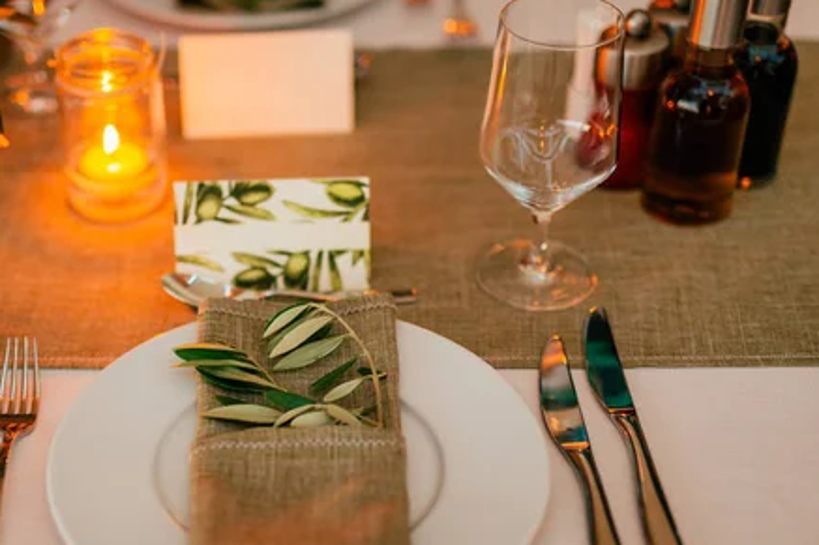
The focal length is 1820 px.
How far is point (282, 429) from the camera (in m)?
0.971
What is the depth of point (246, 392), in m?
1.023
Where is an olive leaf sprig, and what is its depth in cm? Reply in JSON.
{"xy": [289, 354], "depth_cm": 104.1}
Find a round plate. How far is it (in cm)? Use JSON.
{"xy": [441, 465], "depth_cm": 99.4}
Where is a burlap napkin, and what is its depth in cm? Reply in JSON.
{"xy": [298, 482], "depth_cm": 94.6}
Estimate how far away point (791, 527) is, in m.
0.991
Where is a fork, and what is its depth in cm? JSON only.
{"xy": [10, 427], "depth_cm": 105.9}
